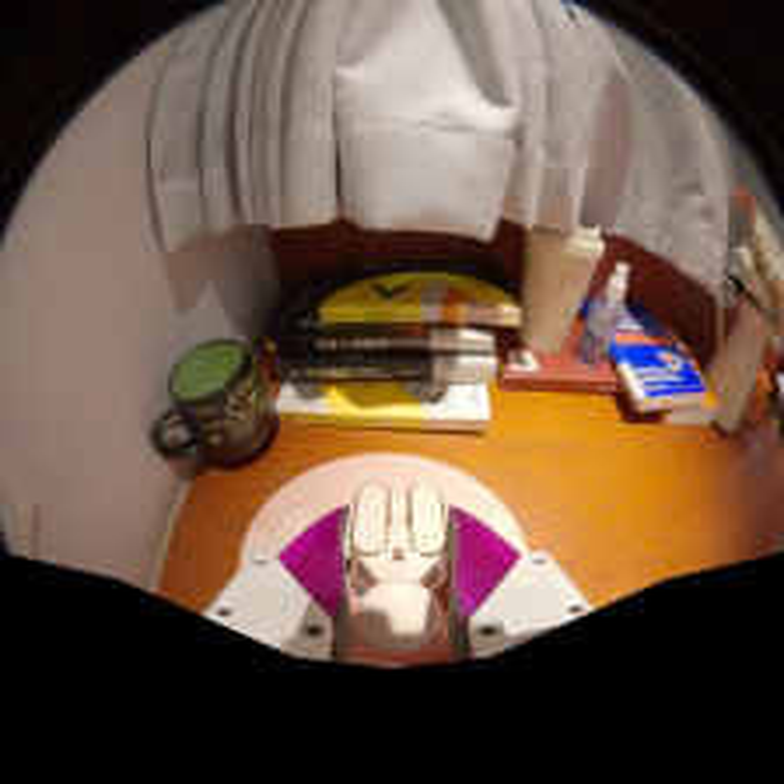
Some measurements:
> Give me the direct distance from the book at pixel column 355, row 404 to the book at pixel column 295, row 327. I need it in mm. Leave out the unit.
108
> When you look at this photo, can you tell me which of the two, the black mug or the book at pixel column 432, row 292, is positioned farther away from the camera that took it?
book
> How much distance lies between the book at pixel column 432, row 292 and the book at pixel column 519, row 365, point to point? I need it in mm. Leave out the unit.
127
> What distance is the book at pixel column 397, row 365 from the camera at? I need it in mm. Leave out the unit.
292
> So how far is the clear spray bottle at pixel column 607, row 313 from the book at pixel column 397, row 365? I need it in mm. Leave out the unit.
237
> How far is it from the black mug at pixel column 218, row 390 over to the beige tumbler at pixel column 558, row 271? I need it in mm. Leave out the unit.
327
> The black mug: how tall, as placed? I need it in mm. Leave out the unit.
98
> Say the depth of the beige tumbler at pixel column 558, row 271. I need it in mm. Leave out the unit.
258
